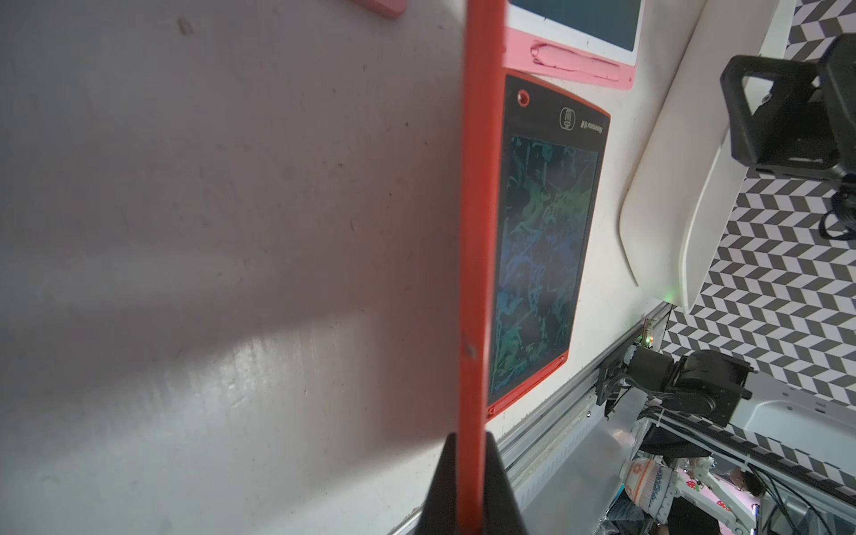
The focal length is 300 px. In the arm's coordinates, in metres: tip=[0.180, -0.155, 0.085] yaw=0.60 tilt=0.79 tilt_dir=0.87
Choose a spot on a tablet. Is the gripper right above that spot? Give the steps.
Tablet: pixel (598, 26)
Going straight down, the gripper lands at: (349, 366)
Offset right in the image ≈ 0.169 m
Offset up in the image ≈ 0.167 m
Image right, in the arm's axes = (cos(yaw), sin(yaw)) = (cos(0.60), sin(0.60)) = (0.825, 0.565)
Image up, in the arm's axes = (-sin(yaw), cos(yaw)) = (-0.565, 0.825)
Move = offset right × image right + offset up × image up = 0.169 × (0.825, 0.565) + 0.167 × (-0.565, 0.825) = (0.045, 0.233) m
Target = tip + move = (0.180, -0.155) + (0.045, 0.233) = (0.225, 0.078) m
Length of the move = √(0.045² + 0.233²) = 0.237 m
Lined up (within 0.02 m)? 0.237 ≥ 0.02, so no
